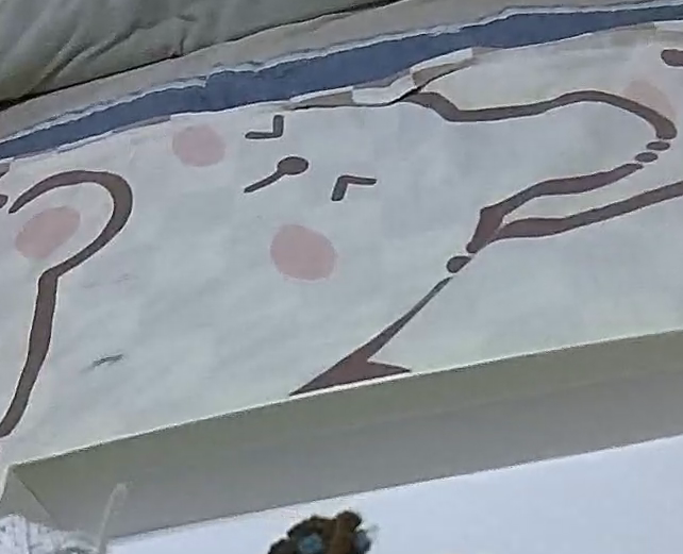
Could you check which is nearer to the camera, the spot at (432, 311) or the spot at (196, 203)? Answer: The spot at (432, 311).
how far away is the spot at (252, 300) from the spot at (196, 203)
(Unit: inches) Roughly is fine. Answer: 4 inches.
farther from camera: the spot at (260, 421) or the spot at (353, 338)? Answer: The spot at (353, 338).
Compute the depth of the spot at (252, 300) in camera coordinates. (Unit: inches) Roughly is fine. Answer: 15 inches.
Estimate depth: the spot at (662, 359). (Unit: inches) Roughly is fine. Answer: 9 inches.
